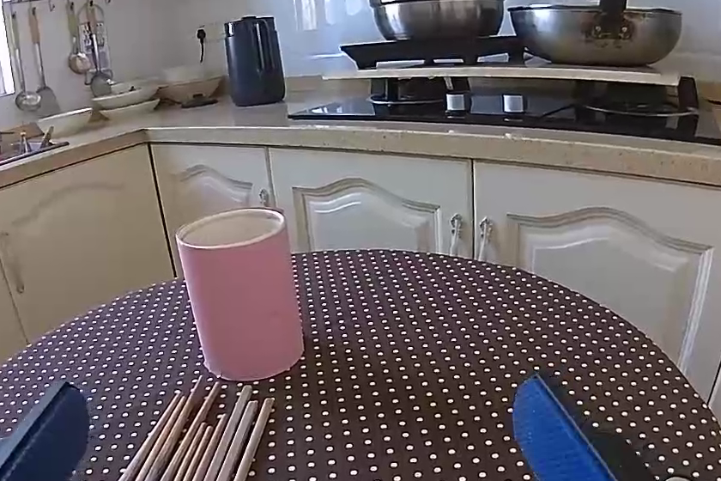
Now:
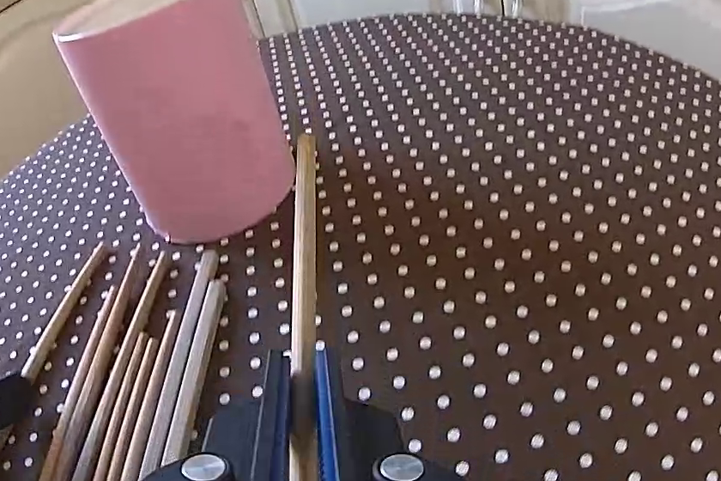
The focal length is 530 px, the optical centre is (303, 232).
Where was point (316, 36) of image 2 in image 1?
[327, 259]
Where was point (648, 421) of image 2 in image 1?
out of view
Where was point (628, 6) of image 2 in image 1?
[572, 244]
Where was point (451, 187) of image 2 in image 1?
[398, 368]
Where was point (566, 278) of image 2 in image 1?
[455, 419]
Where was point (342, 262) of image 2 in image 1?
[327, 402]
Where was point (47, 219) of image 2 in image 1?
[125, 351]
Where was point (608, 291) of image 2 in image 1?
[479, 426]
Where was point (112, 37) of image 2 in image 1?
[218, 252]
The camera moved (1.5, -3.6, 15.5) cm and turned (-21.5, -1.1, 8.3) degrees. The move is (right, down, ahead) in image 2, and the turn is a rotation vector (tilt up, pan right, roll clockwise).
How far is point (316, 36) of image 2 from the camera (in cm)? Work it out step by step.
Same point in image 1: (327, 259)
Lens distortion: too large to triangulate
Depth ≈ 39.8 cm
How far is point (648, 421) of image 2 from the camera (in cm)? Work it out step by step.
Same point in image 1: out of view, so can't triangulate
Depth ≈ 12.9 cm
